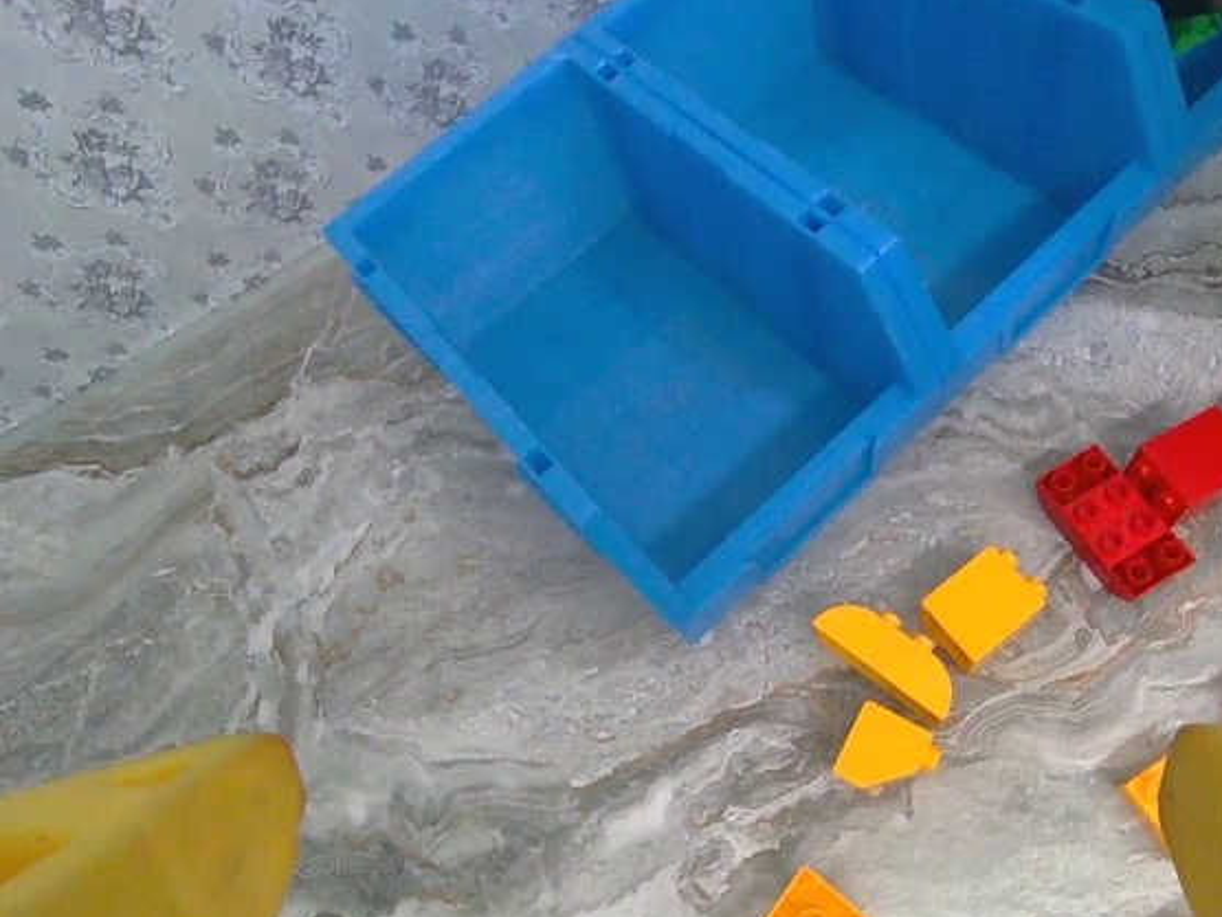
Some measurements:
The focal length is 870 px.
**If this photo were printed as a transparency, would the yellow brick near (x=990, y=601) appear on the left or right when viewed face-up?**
right

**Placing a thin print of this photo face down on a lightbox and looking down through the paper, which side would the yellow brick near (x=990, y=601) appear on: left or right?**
left

